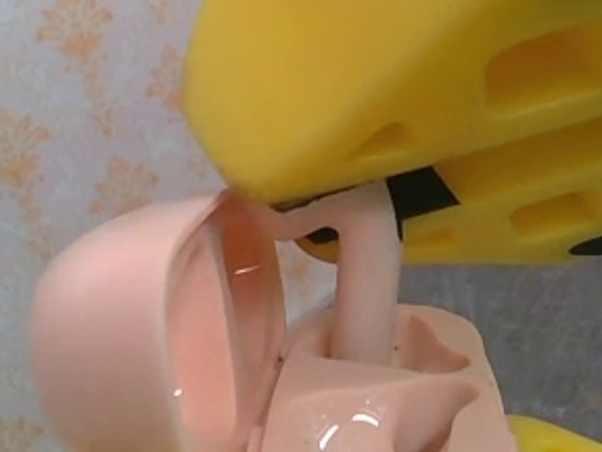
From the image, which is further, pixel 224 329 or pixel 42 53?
pixel 42 53

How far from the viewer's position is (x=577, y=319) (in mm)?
615

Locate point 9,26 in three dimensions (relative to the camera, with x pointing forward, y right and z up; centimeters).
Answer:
(53.5, -18.6, 12.9)

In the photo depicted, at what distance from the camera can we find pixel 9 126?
0.544m

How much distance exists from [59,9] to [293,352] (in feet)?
1.728

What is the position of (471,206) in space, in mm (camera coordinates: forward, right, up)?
(83, 17, 2)

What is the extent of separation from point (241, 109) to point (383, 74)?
1.6 centimetres

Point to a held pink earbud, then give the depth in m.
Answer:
(371, 270), 0.080 m

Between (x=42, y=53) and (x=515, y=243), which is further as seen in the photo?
(x=42, y=53)

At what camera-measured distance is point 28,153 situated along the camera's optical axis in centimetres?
55.5

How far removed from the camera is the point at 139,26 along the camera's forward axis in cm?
60.1

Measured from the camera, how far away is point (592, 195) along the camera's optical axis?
0.289ft

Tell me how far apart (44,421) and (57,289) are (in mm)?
561

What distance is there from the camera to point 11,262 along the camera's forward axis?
55.7cm

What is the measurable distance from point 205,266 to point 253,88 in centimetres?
1.6

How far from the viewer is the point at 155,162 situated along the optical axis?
2.057ft

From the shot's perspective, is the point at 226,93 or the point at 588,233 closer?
the point at 226,93

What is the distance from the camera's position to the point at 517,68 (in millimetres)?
66
